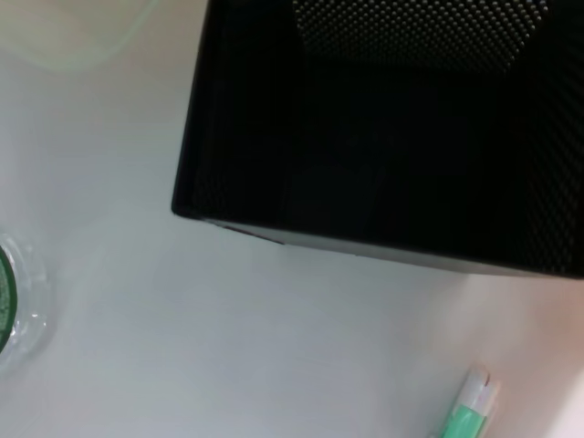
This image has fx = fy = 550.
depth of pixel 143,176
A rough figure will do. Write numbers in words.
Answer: Twenty-two centimetres.
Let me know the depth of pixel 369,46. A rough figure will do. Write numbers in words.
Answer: Nineteen centimetres.
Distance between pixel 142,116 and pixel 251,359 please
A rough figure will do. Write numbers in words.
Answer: Ten centimetres.
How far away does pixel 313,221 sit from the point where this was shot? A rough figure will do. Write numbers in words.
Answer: Twenty centimetres.
